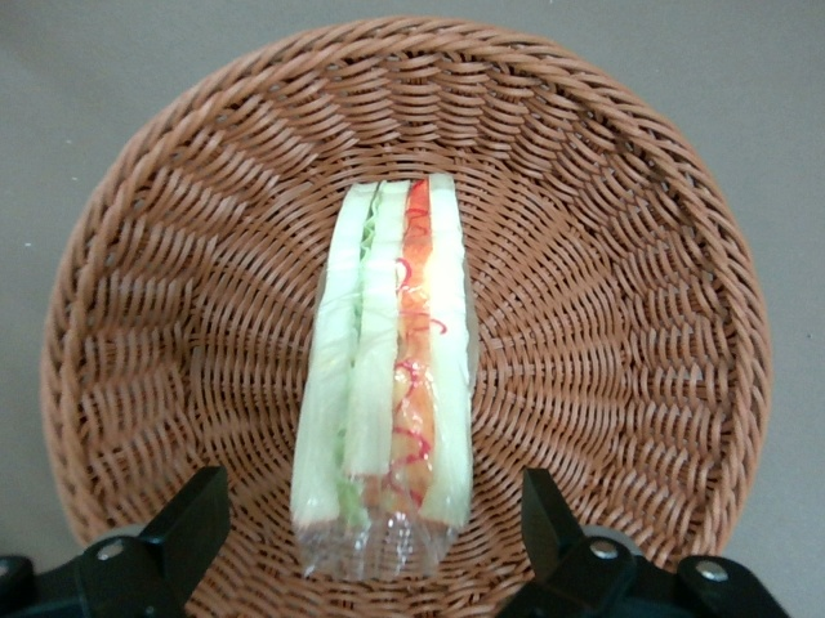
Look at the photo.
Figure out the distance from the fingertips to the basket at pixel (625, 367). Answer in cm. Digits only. 14.7
